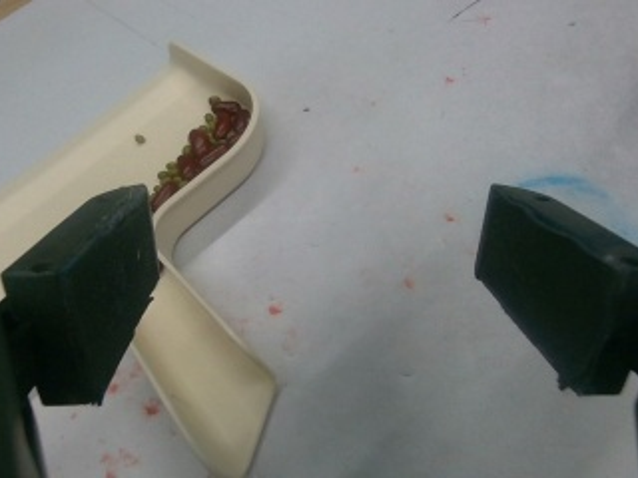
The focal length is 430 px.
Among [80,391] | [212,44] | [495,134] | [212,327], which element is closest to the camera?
[80,391]

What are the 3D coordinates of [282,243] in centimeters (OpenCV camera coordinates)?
(-1.4, 0.2, 16.0)

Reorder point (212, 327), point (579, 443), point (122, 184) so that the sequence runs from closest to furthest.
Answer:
point (579, 443) → point (212, 327) → point (122, 184)

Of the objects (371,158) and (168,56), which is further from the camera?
(168,56)

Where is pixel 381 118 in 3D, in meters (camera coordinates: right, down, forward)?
(0.026, -0.051, 0.185)

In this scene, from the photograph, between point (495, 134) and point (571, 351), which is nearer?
point (571, 351)

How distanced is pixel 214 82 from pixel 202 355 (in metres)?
0.13

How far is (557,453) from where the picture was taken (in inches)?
4.42

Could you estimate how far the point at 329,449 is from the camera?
0.12 m

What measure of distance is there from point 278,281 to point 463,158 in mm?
84

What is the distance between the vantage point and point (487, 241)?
0.10 metres

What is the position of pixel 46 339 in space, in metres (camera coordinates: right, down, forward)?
(-0.045, 0.017, 0.068)

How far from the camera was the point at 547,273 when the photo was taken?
8.3 centimetres

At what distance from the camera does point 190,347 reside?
144 millimetres

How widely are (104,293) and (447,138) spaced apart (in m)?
0.14

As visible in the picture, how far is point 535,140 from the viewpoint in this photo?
16.5 centimetres

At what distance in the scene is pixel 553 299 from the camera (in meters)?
0.08

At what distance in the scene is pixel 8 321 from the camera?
0.07 m

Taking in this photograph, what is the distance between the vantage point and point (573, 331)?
0.08 m

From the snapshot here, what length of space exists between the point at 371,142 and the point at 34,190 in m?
0.16

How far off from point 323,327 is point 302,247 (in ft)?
0.10

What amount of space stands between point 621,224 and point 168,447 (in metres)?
0.16

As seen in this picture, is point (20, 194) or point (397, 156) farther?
point (20, 194)
